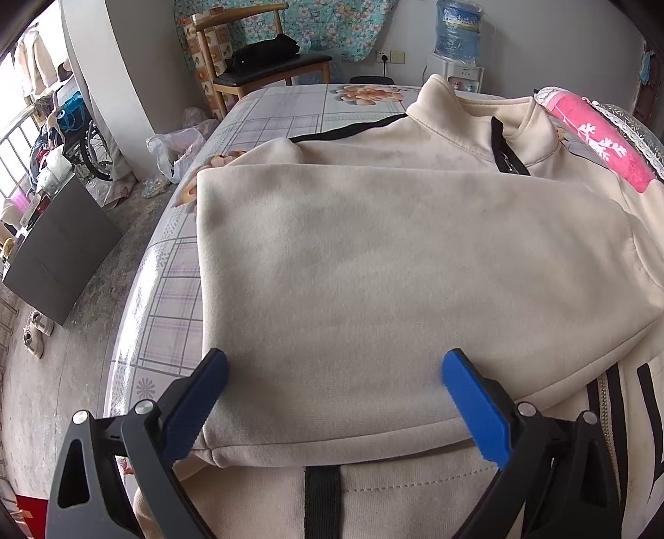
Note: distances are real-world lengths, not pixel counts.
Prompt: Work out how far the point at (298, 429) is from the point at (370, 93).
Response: Around 40.5 centimetres.

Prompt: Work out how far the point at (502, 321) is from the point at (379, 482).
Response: Around 9.6 centimetres.

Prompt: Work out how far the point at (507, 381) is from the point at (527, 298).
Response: Around 5.1 centimetres.

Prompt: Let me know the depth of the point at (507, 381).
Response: 9.6 centimetres, roughly.

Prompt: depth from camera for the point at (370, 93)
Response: I'd say 32.4 centimetres.

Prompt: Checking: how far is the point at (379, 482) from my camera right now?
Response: The point at (379, 482) sits about 8.1 centimetres away.

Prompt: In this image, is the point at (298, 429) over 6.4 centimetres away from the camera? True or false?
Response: true

